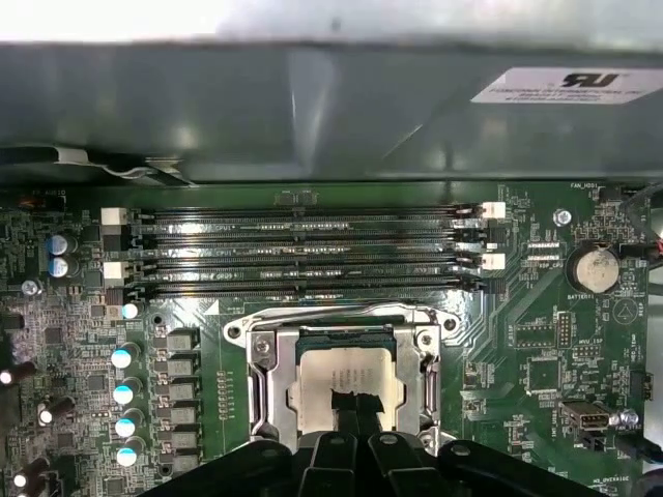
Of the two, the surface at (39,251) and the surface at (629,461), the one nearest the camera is the surface at (39,251).
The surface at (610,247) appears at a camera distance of 182 mm.
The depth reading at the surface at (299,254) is 176 mm.
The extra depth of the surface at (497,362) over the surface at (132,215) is 29 mm.
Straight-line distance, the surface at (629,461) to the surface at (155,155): 249 mm.
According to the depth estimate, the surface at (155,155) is 133 mm from the camera.
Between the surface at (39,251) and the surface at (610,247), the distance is 247 mm.
